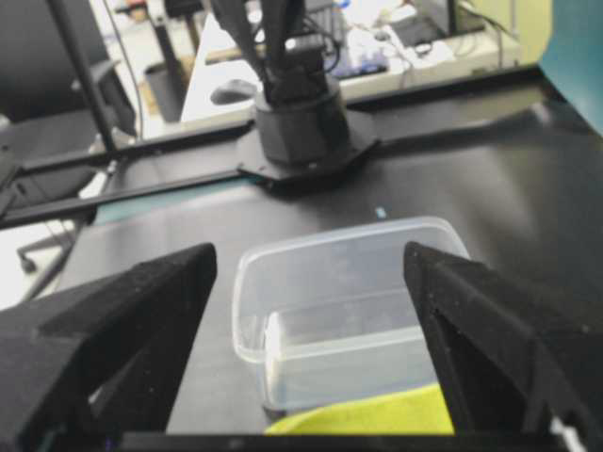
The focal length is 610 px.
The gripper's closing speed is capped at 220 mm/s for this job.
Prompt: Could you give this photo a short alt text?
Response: A clear plastic container sits on a dark tabletop between two black gripper fingers.

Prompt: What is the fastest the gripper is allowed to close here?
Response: 220 mm/s

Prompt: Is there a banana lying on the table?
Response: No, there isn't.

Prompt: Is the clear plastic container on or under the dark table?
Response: On

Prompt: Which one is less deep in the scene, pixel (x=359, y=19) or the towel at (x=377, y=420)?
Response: the towel at (x=377, y=420)

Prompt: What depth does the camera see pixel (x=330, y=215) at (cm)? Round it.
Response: 71 cm

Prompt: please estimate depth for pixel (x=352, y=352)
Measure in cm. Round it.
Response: 47 cm

